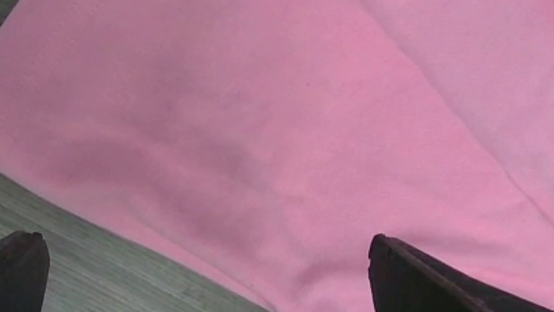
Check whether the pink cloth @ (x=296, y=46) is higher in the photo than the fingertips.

yes

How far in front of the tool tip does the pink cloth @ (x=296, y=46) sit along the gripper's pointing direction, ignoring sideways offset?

about 11.4 centimeters

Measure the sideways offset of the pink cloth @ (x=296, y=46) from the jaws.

3.7 centimeters to the right

